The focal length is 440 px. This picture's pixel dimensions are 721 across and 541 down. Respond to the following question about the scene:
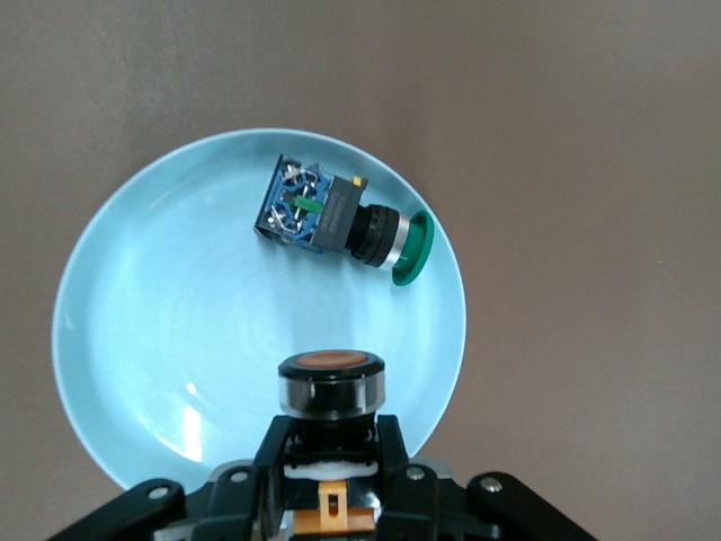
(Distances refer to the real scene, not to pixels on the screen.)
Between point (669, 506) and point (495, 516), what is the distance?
301mm

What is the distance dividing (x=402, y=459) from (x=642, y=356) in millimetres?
239

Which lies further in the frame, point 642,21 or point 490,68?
point 642,21

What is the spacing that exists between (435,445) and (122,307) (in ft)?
0.584

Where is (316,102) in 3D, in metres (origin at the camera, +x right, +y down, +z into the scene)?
(-0.024, -0.085, 0.214)

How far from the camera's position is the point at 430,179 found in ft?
0.771

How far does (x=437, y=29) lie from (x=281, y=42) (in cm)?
8.4

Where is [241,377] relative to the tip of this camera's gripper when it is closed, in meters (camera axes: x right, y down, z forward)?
(-0.049, -0.013, 0.048)

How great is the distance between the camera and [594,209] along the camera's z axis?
269mm

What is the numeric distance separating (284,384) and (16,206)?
0.141 metres

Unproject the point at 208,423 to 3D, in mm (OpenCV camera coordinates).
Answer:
(-75, 71, 209)

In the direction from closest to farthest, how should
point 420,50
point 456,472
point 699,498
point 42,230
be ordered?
point 42,230 < point 420,50 < point 456,472 < point 699,498

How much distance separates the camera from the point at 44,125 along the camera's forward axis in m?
0.180

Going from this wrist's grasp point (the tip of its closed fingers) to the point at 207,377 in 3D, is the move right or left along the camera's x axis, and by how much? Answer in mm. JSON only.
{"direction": "left", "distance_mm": 64}

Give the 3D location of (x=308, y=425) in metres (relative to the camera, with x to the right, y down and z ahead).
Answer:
(-0.017, 0.046, 0.135)

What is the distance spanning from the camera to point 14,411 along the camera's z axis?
0.184 metres

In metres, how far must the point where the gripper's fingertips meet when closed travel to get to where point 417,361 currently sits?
0.084

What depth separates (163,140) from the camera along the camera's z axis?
7.65 inches

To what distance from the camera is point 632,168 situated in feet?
0.907

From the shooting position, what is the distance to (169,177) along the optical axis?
188 millimetres

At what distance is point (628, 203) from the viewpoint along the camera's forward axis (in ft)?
0.910

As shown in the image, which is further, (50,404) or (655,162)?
(655,162)

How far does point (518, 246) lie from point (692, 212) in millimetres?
142

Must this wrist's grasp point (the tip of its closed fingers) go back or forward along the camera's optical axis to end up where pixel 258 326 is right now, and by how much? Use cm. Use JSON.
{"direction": "forward", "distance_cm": 4.9}

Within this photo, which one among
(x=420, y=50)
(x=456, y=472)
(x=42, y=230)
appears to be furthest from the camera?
(x=456, y=472)

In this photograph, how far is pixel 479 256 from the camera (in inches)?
9.73

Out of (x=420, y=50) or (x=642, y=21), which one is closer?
(x=420, y=50)
